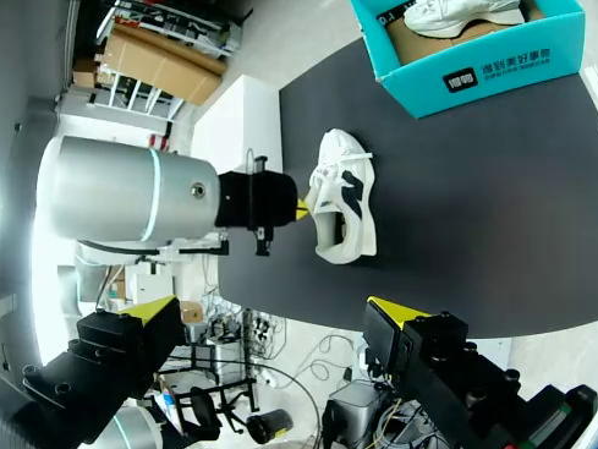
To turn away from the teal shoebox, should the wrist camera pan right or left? left
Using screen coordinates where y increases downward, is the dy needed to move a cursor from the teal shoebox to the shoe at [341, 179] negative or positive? positive
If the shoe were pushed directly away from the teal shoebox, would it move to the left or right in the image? left
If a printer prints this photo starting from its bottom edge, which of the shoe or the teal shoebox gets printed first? the shoe
